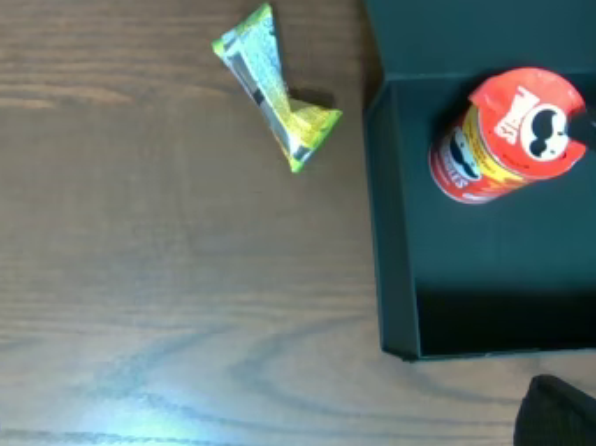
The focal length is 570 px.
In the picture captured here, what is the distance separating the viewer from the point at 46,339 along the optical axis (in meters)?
0.413

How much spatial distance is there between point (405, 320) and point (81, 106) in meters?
0.293

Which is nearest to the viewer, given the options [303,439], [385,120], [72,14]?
[385,120]

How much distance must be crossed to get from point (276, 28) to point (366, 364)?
0.273 m

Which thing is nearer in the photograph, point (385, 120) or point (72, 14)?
point (385, 120)

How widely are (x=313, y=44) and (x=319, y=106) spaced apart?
5.2cm

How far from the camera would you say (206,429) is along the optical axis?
16.34 inches

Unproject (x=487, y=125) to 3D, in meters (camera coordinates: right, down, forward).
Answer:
(0.115, -0.060, 0.357)

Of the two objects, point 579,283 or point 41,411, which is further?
point 579,283

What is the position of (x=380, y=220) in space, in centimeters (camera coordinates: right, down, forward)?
(5.9, -0.2, 42.7)

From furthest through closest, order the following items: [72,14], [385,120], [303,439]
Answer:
[72,14] > [303,439] > [385,120]

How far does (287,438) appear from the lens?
419 millimetres

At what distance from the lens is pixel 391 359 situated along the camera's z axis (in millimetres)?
433

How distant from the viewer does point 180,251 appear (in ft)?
1.412

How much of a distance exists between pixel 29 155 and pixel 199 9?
18.1 cm

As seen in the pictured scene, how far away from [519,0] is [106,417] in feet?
1.410

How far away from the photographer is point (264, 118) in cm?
44.9

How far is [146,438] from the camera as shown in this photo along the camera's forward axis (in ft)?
1.348

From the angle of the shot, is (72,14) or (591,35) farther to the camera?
(72,14)

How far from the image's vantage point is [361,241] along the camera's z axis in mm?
443

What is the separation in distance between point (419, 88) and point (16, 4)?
0.330 m

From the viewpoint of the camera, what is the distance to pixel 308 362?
427 millimetres

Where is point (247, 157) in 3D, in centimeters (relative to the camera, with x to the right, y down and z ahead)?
(-4.1, -5.2, 44.4)
